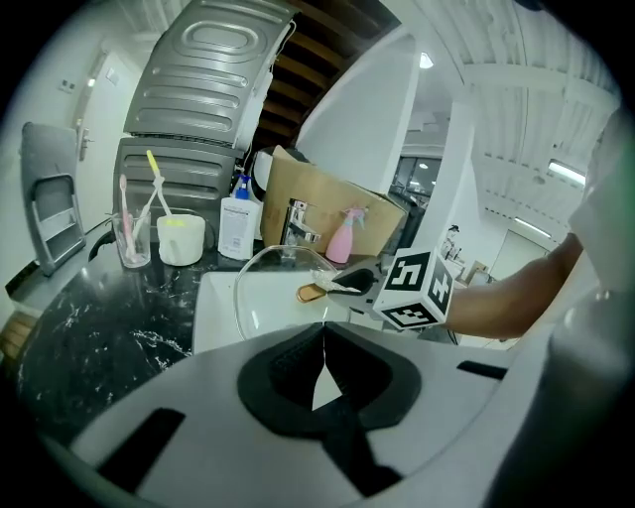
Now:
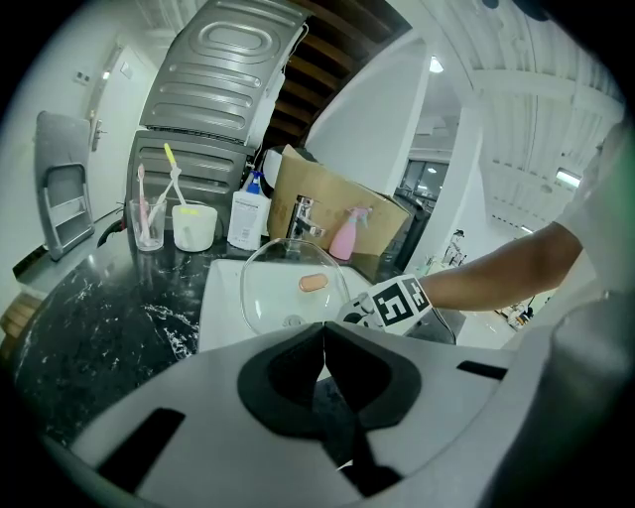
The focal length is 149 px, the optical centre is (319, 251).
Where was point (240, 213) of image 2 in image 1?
[229, 221]
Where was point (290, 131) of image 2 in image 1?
[279, 131]
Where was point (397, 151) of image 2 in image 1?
[390, 149]
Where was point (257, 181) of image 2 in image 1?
[247, 185]
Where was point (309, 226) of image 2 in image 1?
[303, 232]
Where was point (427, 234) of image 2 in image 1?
[422, 230]
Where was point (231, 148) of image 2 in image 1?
[219, 151]
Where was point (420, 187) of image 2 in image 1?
[412, 183]
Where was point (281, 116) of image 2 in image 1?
[269, 117]
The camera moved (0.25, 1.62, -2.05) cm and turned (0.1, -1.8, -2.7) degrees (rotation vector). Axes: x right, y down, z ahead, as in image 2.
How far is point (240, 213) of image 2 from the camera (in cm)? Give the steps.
Same point in image 1: (229, 221)
Lens distortion: too large to triangulate
Estimated depth ~ 34.2 cm
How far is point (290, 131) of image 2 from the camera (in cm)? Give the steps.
Same point in image 1: (279, 131)
Lens distortion: too large to triangulate
Estimated depth ~ 174.5 cm
